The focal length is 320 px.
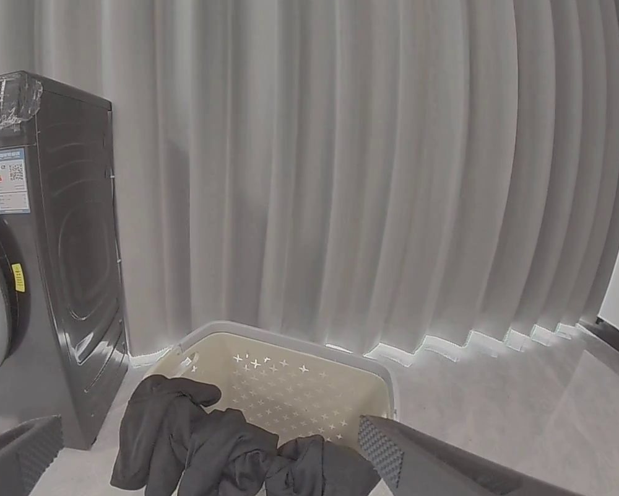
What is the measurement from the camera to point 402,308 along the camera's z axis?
1.188 m

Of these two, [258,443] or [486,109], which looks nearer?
[258,443]

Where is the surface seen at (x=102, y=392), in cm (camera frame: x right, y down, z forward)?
(-51.4, 38.2, 66.6)

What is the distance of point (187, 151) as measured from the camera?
808mm

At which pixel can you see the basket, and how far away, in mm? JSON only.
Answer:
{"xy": [298, 379], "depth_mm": 624}

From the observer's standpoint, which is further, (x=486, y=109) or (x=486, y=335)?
(x=486, y=335)

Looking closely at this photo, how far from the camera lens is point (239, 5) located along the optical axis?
0.784m

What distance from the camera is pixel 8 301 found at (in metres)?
0.392

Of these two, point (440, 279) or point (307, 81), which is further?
point (440, 279)

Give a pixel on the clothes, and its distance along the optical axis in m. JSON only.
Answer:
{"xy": [235, 466], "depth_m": 0.355}

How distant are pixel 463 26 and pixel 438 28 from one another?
85 mm

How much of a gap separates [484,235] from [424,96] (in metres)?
0.527

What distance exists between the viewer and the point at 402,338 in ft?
3.997

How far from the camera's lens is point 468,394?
1043 millimetres

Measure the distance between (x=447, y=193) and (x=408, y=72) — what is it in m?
0.391

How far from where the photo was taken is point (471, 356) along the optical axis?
127.4 cm

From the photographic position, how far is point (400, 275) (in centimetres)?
115.2

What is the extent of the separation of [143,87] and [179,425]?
84.5cm

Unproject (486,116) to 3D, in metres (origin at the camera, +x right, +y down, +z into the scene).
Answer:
(0.631, -0.439, 1.063)
